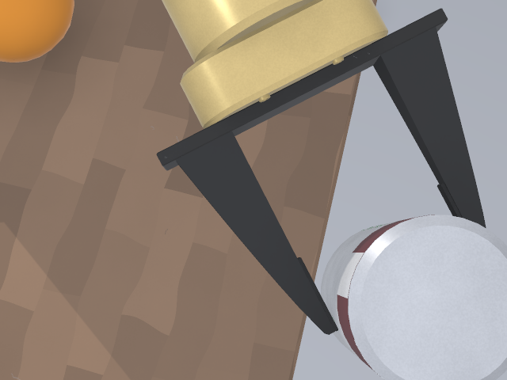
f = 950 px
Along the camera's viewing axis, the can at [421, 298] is 336 mm out.
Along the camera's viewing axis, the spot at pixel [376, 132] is 1375 mm out.
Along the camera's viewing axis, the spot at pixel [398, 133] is 1375 mm out.
